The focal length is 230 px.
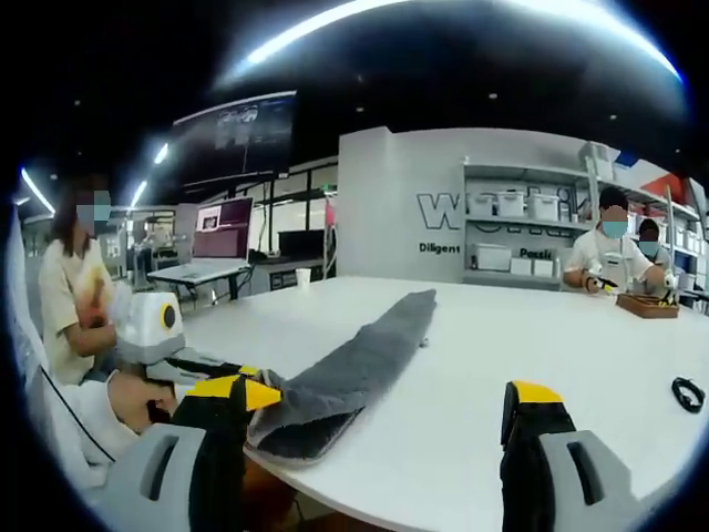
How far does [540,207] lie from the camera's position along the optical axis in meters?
1.727

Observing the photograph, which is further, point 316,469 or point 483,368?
point 483,368

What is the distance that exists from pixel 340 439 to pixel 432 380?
0.175 m

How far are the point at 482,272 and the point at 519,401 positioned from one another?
2.351 m

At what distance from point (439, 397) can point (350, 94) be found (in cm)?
304.8

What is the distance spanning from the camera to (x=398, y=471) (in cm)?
16.1

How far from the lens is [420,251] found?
2929 mm

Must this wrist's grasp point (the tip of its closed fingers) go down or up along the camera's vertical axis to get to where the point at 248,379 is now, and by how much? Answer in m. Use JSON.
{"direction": "down", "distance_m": 0.041}

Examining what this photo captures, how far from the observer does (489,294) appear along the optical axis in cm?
94.3

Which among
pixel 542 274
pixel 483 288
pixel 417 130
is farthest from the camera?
pixel 417 130

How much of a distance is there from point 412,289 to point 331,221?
2213 millimetres

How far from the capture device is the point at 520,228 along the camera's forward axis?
235.5cm

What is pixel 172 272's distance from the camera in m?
0.607

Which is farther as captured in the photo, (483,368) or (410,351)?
(410,351)

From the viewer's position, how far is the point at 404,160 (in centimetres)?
284.4

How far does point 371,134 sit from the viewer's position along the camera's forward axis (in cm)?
284.5

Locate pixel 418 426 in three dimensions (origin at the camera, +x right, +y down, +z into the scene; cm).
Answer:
(5.9, 17.3, 22.8)

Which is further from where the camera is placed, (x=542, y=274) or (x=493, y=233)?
(x=493, y=233)

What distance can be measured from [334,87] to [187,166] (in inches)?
90.06

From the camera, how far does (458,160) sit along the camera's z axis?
8.415 feet

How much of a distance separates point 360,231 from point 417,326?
274.4 cm

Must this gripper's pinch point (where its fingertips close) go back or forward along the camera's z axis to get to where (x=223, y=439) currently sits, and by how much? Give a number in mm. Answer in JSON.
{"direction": "back", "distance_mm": 71}

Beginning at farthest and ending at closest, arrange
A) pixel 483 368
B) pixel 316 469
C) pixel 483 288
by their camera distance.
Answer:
pixel 483 288
pixel 483 368
pixel 316 469

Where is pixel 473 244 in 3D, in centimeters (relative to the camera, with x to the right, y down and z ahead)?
(127.8, -38.8, 260.2)

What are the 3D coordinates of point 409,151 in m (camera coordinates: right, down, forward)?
(0.566, -1.686, 2.801)

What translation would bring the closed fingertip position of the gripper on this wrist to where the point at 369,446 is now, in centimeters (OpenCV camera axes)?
(-0.9, 12.1, 7.0)

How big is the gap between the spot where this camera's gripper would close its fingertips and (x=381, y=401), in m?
0.187
